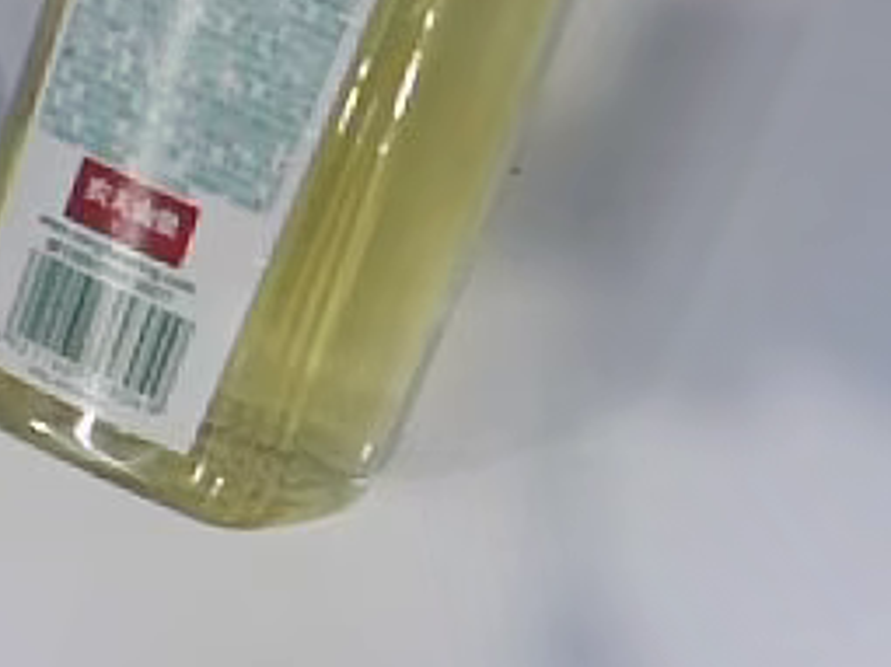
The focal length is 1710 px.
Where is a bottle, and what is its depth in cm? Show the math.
Location: (305, 1)
Edge pixels: (44, 22), (491, 192)
Span in the image = sqrt((491 - 44)**2 + (192 - 22)**2) = 478 px
Actual span ~ 6.9 cm
Distance from the camera = focal length * actual span / span in the image = 1710 * 6.9 / 478 = 24.7 cm
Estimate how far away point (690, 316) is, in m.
0.287
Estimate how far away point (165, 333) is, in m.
0.236
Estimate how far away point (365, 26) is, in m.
0.227
